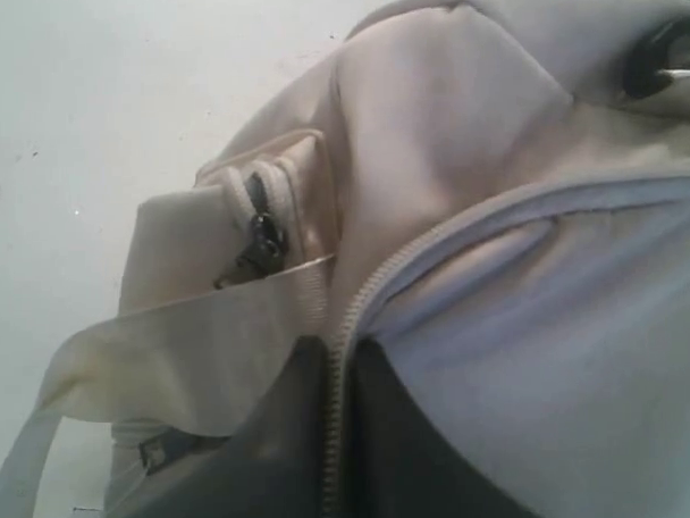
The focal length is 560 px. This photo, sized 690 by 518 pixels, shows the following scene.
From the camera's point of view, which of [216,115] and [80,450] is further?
[216,115]

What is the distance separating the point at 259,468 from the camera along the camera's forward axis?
0.237 ft

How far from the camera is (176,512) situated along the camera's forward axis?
6.1 cm

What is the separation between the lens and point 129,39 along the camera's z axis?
0.302 meters

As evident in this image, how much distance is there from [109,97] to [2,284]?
0.107 m

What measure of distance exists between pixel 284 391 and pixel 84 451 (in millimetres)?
182

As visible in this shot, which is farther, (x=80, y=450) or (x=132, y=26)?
(x=132, y=26)

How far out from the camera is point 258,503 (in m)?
0.064

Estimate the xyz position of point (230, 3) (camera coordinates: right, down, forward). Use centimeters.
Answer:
(-6.8, -15.1, 32.6)

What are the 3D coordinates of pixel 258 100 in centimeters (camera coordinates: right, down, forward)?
(-4.9, -8.9, 31.0)

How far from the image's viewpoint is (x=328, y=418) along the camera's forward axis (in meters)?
0.098

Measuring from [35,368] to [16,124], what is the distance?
4.78 inches

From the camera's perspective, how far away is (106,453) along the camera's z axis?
0.238 meters

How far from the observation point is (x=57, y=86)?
0.933 ft

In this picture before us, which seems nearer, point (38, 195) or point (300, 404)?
point (300, 404)

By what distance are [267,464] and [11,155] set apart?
0.849 ft

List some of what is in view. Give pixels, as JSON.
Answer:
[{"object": "pale webbing strap", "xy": [194, 353]}, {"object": "black ring", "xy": [658, 53]}]

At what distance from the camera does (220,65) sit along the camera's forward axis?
1.021ft
